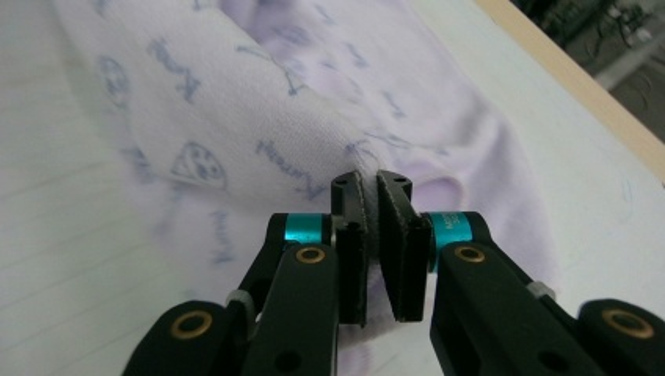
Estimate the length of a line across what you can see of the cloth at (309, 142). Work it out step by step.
Actual span: about 27.3 cm
Edge pixels: (119, 152), (512, 133)
Apparent span = sqrt((512 - 119)^2 + (152 - 133)^2) = 393 px
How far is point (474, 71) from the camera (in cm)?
28.8
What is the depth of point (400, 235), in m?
0.082
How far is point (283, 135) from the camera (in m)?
0.130
